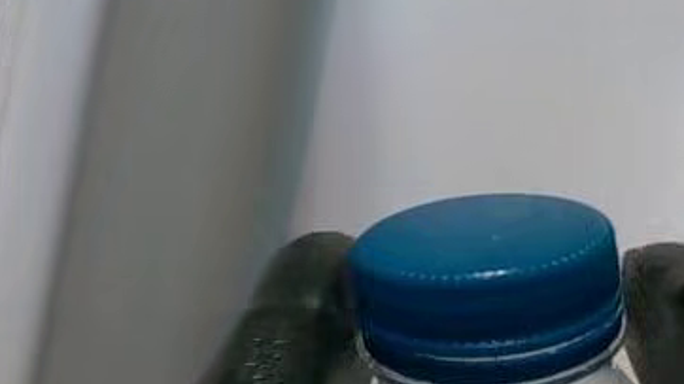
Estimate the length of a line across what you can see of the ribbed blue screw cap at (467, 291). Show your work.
Real size ≈ 2.8 cm
Opposite edges: (357, 302), (619, 278)
Size in the image = √((619 - 357)² + (302 - 278)²) = 263 px
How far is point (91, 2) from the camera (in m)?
0.103
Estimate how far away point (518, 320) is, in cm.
7.5
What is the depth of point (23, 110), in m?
0.100
